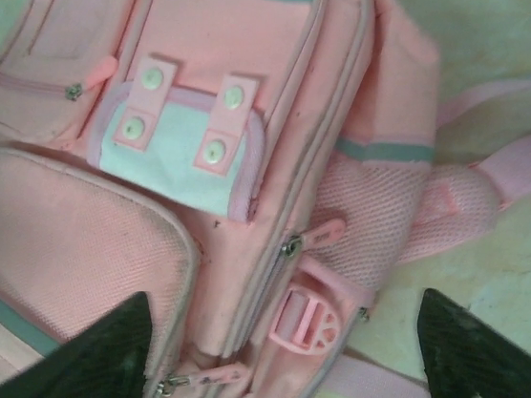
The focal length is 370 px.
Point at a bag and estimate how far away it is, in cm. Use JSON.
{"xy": [213, 118], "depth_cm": 19.7}
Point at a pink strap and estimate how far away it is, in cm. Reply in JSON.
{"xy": [364, 382], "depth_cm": 23.0}
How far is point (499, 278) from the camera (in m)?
0.218
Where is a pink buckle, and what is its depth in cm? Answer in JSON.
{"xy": [307, 326], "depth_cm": 19.4}
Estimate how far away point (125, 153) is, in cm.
21.3
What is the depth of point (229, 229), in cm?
18.9
